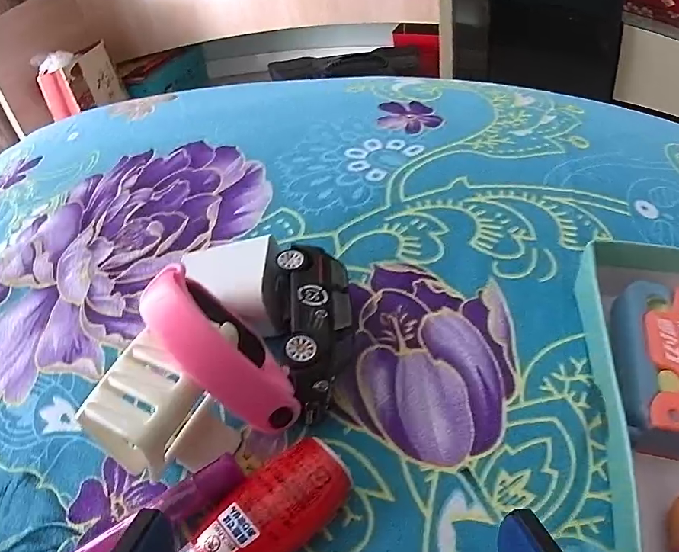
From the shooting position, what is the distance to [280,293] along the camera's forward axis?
0.573 feet

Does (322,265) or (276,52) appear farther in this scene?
(276,52)

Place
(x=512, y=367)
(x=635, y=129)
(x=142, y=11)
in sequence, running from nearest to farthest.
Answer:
(x=512, y=367) < (x=635, y=129) < (x=142, y=11)

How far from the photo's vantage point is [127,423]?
0.383 ft

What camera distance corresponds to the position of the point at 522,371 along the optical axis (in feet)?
0.550

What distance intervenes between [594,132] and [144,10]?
4.986 ft

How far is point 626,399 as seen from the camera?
13.4 centimetres

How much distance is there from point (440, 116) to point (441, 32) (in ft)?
2.170

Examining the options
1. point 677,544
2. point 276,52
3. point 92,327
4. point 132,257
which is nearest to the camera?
point 677,544

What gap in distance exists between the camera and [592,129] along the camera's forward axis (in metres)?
0.278

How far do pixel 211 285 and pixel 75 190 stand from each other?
21.1cm

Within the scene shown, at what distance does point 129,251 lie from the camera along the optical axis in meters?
0.248

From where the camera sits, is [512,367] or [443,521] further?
[512,367]

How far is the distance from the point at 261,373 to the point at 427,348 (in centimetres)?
7.5

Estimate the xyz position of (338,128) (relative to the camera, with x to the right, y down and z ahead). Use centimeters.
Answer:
(0.0, -9.9, 30.0)

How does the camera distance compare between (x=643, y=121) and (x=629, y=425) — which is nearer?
(x=629, y=425)

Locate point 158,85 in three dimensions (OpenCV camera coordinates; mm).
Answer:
(-577, -661, 1379)

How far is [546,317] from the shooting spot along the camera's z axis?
184mm

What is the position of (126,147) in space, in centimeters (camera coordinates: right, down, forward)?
(-17.0, -11.4, 34.7)

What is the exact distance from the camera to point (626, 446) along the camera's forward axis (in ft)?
0.361

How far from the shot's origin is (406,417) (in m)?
0.160

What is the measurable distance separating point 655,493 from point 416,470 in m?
0.088

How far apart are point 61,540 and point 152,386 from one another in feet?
0.266
